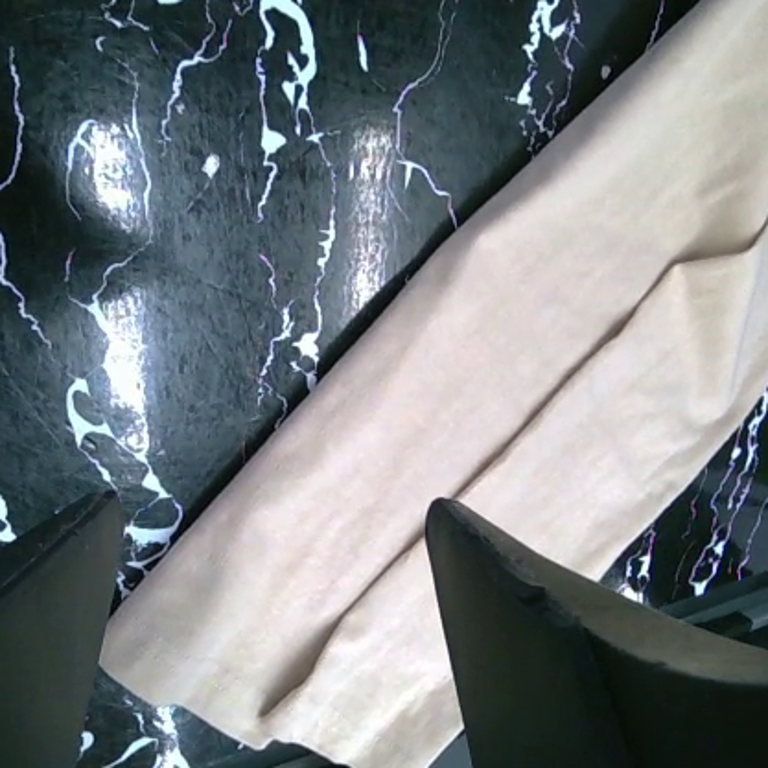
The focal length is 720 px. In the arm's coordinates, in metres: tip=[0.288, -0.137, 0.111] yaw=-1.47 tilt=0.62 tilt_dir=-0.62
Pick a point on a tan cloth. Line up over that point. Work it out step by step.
Tan cloth: pixel (584, 341)
Spot straight below the gripper: (144, 360)
Gap right in the image ≈ 0.191 m
Gap up in the image ≈ -0.015 m (measured in the arm's xy plane; from this camera angle, the point appears above the landing spot)
Image right, in the arm's axes = (cos(yaw), sin(yaw)) = (cos(-1.47), sin(-1.47)) = (0.101, -0.995)
Image up, in the arm's axes = (-sin(yaw), cos(yaw)) = (0.995, 0.101)
Move = gap right · image right + gap up · image up = 0.191 · (0.101, -0.995) + (-0.015) · (0.995, 0.101) = (0.004, -0.192) m
New position = tip + move = (0.288, -0.137) + (0.004, -0.192) = (0.292, -0.329) m
Length of the move = √(0.004² + (-0.192)²) = 0.192 m
Lined up before the move (within 0.02 m)? 0.192 ≥ 0.02, so no
